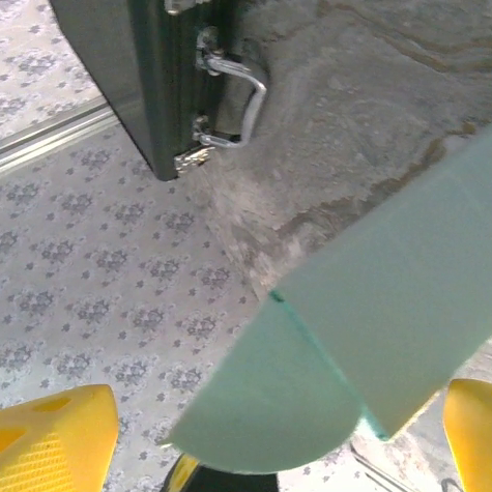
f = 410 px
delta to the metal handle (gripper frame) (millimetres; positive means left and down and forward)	38, -72, 187
